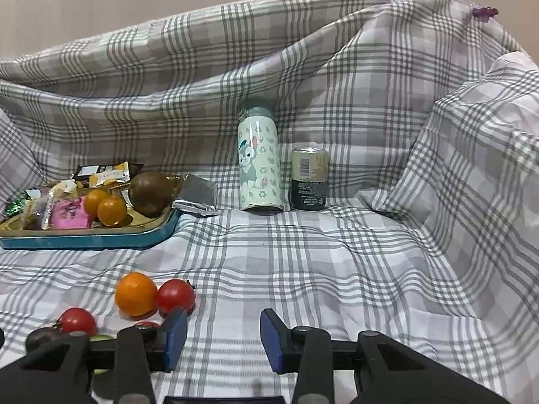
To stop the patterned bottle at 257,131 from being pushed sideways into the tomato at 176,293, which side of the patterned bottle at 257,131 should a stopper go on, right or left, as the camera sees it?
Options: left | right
left

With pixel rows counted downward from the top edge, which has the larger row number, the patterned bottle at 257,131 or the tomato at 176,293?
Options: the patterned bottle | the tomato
the tomato

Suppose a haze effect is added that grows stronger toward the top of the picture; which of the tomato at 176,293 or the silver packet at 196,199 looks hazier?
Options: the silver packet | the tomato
the silver packet

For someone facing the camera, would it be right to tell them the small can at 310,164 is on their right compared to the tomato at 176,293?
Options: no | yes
no

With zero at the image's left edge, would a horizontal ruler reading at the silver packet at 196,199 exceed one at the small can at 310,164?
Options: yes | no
no

